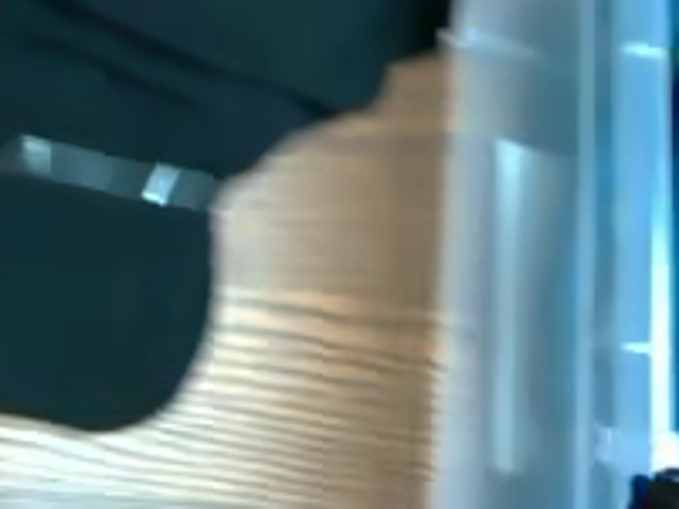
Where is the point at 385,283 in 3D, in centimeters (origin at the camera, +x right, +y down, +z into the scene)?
(1.5, 1.0, 41.7)

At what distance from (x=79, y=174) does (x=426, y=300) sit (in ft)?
0.453

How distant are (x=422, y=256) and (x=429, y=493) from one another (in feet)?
0.275

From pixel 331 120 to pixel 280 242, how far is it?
0.171ft

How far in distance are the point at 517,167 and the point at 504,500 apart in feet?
0.389

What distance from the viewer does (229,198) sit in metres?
0.398

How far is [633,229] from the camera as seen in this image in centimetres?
30.0

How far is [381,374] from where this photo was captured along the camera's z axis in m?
0.409

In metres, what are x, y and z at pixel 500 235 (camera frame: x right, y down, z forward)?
(0.057, -0.008, 0.426)

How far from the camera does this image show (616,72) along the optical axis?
31.3 cm

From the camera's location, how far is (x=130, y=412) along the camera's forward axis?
0.361 m

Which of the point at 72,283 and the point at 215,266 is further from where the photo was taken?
the point at 215,266

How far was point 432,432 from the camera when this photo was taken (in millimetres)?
411

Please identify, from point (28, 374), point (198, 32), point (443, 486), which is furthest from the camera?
point (443, 486)

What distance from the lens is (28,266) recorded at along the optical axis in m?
0.351

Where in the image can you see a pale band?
(106, 171)

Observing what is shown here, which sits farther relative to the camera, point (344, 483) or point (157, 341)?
point (344, 483)

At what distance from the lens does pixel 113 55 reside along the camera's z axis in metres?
0.364
